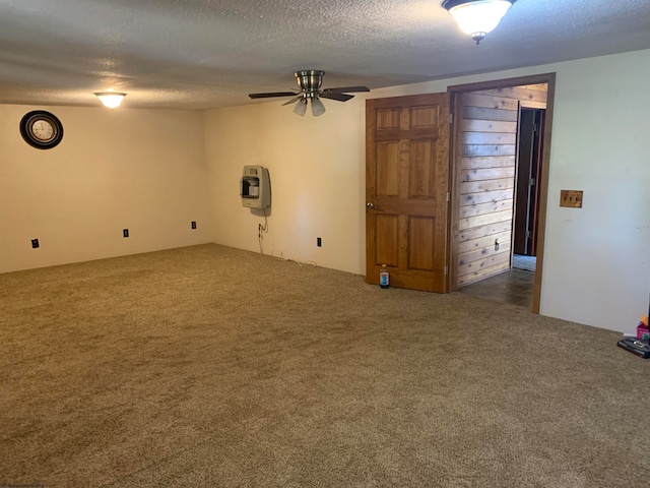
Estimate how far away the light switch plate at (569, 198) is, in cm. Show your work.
Edges: (559, 198), (583, 198)
Physical size ≈ 18.8 cm
Size in pixels = 583 - 559 = 24 px
Focal length ≈ 470 px
Depth = focal length * physical size / size in pixels = 470 * 18.8 / 24 = 368.2 cm
